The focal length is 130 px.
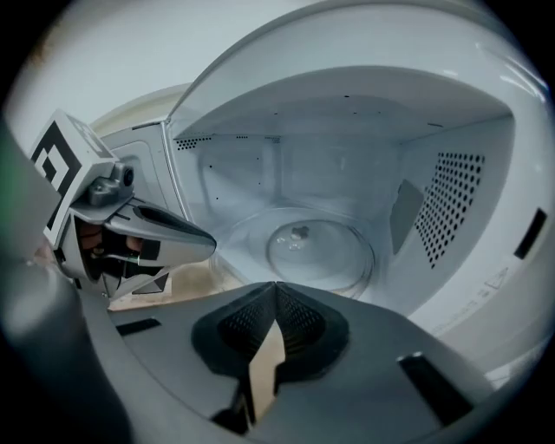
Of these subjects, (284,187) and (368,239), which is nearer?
(368,239)

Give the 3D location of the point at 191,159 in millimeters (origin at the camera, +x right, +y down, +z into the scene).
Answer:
(-138, -90, 174)

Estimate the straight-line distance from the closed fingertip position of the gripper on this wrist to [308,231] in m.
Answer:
0.149

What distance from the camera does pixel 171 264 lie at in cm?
9.3

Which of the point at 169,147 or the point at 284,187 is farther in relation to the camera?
the point at 284,187

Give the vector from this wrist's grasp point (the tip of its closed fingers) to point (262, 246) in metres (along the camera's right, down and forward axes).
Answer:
(-0.022, -0.001, 0.115)

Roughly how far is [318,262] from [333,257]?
0.024 meters

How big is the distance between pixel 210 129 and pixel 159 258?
6.93 inches

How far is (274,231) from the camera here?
0.254 metres

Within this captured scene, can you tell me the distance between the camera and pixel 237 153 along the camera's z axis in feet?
0.818

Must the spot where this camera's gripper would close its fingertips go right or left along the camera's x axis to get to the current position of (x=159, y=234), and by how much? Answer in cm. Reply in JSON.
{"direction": "left", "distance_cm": 9.0}

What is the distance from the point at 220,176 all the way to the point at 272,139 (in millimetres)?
167

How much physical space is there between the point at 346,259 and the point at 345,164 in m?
0.198

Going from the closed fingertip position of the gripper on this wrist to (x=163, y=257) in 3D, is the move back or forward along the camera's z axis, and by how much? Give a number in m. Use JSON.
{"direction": "back", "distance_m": 0.020}

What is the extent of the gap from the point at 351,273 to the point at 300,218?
157 millimetres

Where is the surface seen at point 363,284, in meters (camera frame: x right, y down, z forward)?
(0.105, 0.085, 0.136)

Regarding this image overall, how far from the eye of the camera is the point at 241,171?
27.8 centimetres

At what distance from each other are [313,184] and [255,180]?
0.147 metres

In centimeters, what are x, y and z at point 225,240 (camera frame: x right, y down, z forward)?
(-10.5, 4.7, 24.1)

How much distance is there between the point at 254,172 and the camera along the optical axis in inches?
12.17

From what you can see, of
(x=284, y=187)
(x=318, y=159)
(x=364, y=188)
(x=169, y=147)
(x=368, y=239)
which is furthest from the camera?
(x=284, y=187)

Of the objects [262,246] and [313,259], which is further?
[262,246]

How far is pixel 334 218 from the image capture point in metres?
0.279

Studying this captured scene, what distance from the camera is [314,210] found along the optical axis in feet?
1.070

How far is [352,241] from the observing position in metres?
0.204

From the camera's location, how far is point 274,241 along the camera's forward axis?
9.03 inches

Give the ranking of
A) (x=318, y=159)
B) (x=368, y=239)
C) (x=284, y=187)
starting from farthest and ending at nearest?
1. (x=284, y=187)
2. (x=318, y=159)
3. (x=368, y=239)
